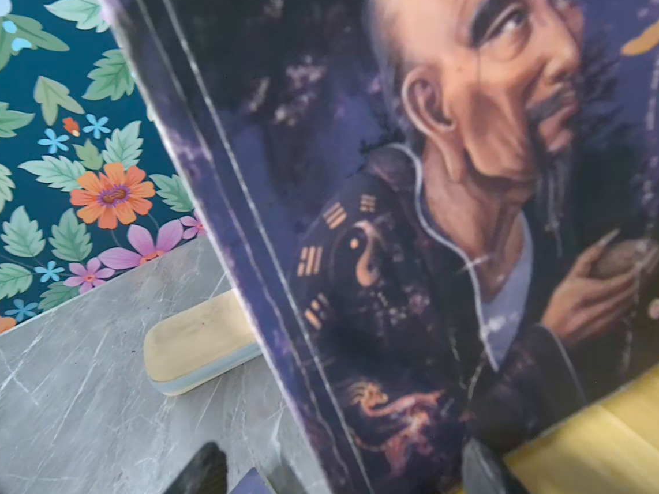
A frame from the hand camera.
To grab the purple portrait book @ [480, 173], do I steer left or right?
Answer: Right, that's it.
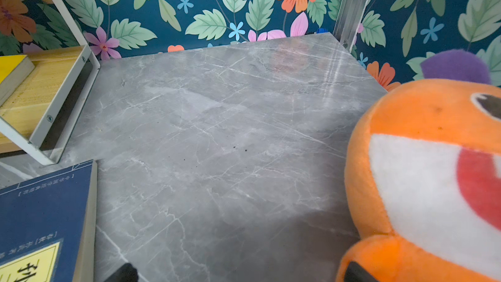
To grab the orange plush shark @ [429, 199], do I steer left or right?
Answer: Right, that's it.
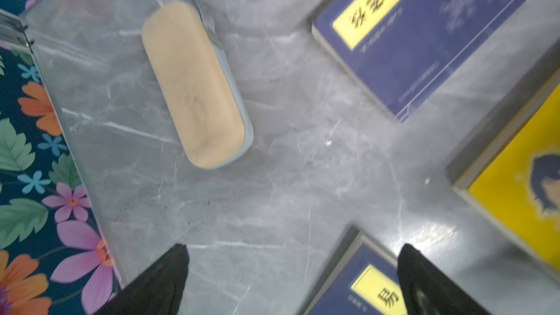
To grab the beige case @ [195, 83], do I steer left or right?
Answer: Left, that's it.
